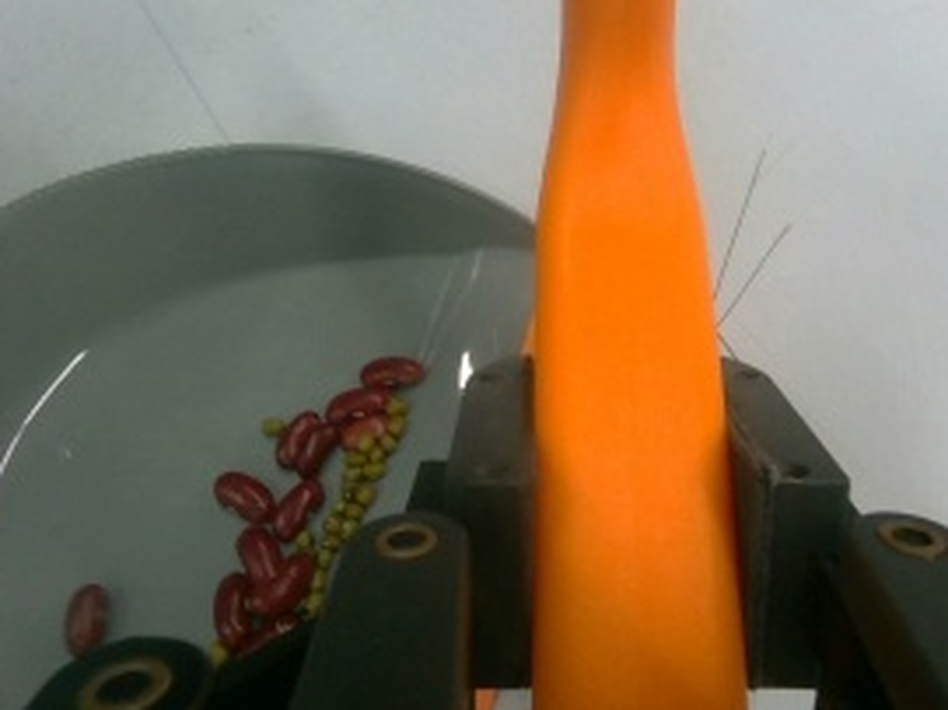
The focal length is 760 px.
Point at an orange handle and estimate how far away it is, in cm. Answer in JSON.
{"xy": [641, 669], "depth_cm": 7.5}
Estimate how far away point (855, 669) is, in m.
0.070
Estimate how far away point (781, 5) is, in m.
0.262
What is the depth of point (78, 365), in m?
0.195
